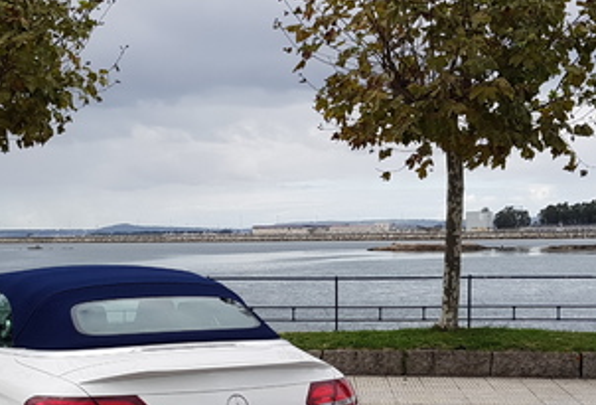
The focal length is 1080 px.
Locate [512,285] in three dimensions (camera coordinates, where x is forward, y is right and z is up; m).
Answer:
(77.50, 15.15, -5.92)

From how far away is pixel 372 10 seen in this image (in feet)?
45.1

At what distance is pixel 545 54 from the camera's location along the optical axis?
44.0 ft

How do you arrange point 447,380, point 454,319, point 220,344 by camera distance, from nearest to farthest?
point 220,344, point 447,380, point 454,319

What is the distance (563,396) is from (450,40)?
4661mm

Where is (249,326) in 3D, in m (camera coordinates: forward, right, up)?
(5.89, -0.26, -0.68)

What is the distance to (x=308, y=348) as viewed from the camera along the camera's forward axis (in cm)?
1249

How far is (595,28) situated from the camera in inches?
550

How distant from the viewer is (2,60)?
13552mm

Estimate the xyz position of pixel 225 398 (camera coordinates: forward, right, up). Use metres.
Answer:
(4.95, -0.33, -0.90)

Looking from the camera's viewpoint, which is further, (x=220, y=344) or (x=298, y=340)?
(x=298, y=340)

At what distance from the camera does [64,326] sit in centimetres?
551

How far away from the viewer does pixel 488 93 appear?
1288 centimetres

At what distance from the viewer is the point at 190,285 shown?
6196 mm

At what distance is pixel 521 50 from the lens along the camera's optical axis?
13207 millimetres

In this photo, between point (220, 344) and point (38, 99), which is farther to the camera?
point (38, 99)

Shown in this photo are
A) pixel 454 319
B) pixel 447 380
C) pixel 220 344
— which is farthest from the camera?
pixel 454 319

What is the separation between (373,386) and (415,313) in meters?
45.6

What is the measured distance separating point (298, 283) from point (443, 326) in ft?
180

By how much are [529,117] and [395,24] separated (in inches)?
79.3

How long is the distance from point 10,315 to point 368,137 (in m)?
8.51

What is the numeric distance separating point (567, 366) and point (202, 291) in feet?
23.0
